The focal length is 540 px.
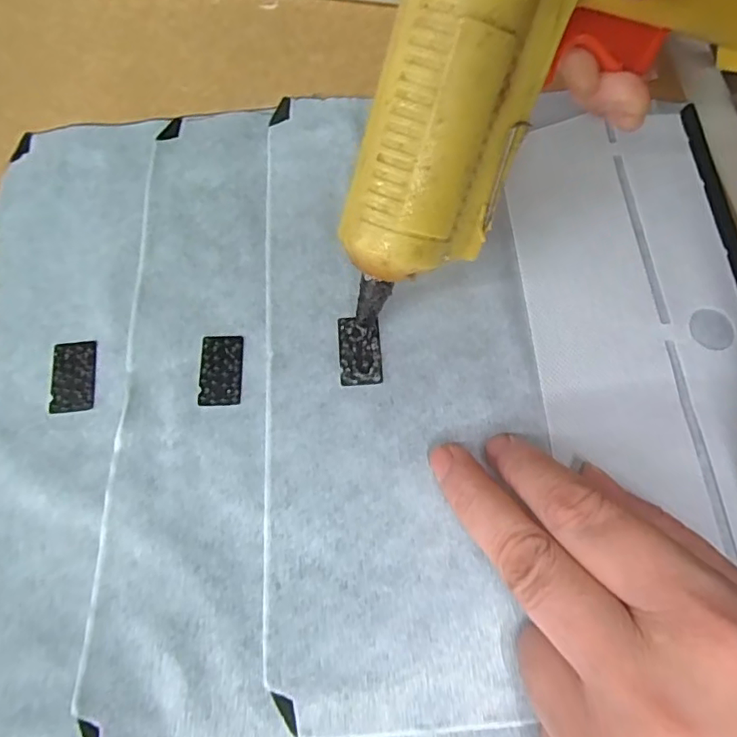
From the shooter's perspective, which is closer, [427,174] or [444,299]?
[427,174]

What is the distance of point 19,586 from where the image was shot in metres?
0.181

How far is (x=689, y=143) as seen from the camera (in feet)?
0.816

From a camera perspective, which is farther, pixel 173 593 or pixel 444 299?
pixel 444 299

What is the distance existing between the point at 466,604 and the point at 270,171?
194 mm

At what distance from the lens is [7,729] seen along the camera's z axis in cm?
16.2

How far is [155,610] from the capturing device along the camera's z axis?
0.178 metres

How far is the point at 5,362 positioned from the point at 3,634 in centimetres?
9.9

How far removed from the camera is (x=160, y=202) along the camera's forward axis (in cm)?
23.6

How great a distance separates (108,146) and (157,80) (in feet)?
0.151

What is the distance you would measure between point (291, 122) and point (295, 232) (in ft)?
0.189

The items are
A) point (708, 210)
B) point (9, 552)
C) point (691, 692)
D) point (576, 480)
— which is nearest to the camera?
point (691, 692)

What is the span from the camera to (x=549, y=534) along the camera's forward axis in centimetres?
15.8

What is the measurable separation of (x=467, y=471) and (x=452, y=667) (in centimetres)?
6.2

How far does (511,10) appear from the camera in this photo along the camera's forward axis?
15.5 cm

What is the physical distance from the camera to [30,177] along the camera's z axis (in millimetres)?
238

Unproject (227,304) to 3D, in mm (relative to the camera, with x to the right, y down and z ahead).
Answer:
(-58, -26, 222)

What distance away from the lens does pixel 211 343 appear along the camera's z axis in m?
0.214

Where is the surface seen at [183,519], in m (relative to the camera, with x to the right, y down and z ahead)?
(-0.065, 0.053, 0.190)

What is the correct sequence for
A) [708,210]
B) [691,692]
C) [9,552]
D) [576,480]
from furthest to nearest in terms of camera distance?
1. [708,210]
2. [9,552]
3. [576,480]
4. [691,692]

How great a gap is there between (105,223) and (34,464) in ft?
0.352

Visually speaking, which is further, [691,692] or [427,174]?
[427,174]

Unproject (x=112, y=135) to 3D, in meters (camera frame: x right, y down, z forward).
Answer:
(-0.120, -0.109, 0.253)
